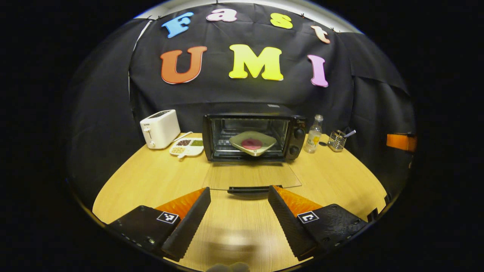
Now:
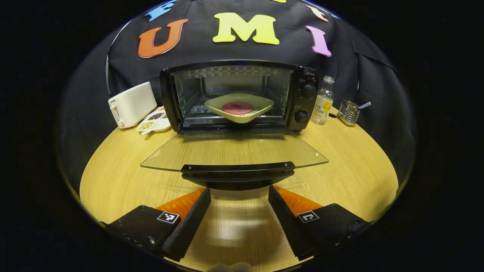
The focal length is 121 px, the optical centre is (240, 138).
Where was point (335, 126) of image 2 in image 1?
[324, 153]
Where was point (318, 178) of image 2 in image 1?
[303, 190]
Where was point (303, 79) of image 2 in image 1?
[296, 126]
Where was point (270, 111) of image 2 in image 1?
[273, 146]
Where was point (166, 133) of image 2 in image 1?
[197, 158]
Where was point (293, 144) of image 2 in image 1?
[289, 169]
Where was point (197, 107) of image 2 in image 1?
[221, 141]
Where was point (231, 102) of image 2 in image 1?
[246, 139]
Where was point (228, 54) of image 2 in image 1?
[242, 92]
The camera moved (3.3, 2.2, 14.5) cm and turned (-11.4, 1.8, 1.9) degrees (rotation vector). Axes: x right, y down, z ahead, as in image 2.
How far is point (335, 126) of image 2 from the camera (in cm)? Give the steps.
Match in image 1: (324, 153)
Lens distortion: too large to triangulate
Depth ≈ 34.3 cm
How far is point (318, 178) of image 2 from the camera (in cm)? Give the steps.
Match in image 1: (303, 190)
Lens distortion: too large to triangulate
Depth ≈ 18.4 cm
